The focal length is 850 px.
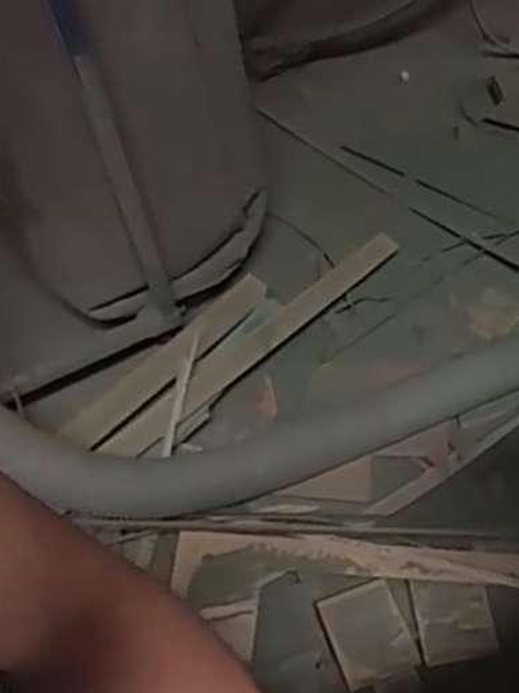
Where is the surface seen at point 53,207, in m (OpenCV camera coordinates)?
(-0.350, -0.241, 1.546)

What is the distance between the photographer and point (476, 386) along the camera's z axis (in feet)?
4.995

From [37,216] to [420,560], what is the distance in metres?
0.896

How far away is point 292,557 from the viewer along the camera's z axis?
1.404 meters

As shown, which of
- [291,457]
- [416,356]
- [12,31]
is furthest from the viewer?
[416,356]

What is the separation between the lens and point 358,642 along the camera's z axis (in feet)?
4.415

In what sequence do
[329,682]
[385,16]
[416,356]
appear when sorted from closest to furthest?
[329,682]
[416,356]
[385,16]

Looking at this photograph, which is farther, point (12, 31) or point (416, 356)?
point (416, 356)

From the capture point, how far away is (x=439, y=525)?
143.7 cm

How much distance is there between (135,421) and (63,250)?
33.7 centimetres

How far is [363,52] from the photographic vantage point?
2.044 meters

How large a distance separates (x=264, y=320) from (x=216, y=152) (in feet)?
1.096

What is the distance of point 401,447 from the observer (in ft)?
4.992

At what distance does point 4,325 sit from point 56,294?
0.355ft

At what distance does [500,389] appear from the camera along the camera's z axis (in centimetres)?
154.1

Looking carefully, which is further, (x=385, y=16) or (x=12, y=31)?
(x=385, y=16)

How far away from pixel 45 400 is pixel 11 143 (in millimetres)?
475

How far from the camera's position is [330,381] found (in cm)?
166.6

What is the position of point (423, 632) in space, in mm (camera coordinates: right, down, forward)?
(267, 465, 1344)

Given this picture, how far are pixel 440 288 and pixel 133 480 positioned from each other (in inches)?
29.25

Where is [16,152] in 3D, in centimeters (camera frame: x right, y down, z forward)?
(-38.6, -31.4, 145.7)

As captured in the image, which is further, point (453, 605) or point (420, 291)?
point (420, 291)

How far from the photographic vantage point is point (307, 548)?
140.9cm
